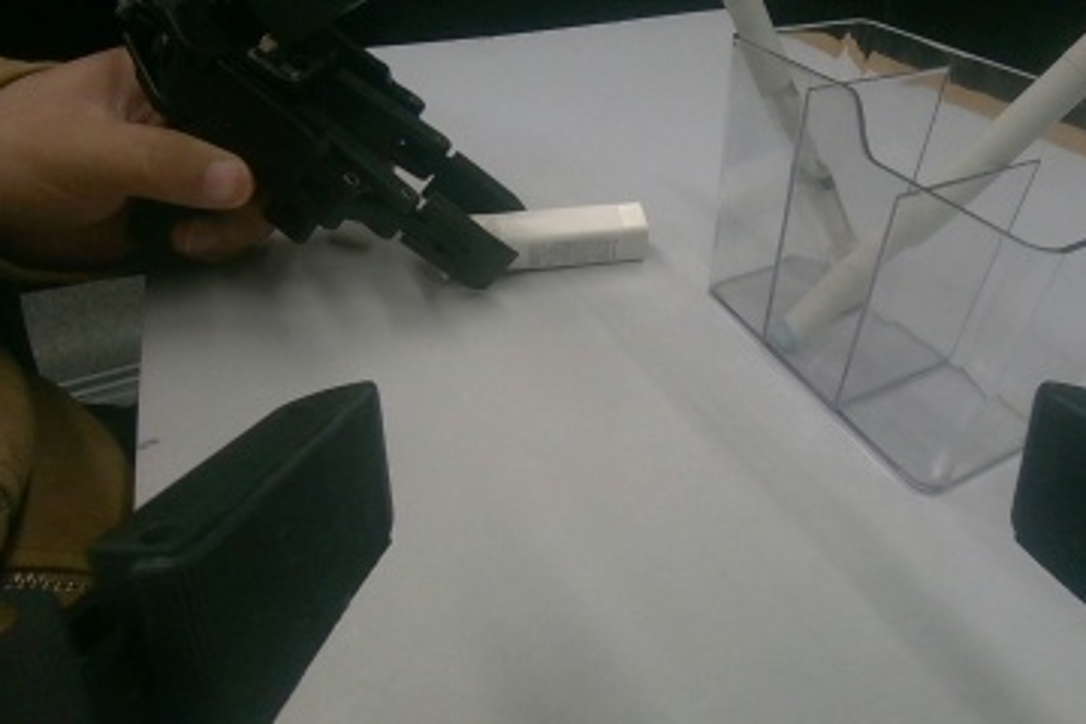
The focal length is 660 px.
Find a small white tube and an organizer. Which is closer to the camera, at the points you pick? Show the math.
Small white tube: pixel (580, 233), depth ≈ 28.1 cm
Organizer: pixel (1015, 248), depth ≈ 14.7 cm
Comparison: 14.7 < 28.1
Closer to the camera: organizer
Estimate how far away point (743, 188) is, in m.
0.232
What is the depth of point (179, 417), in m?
0.215
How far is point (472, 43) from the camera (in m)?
0.547
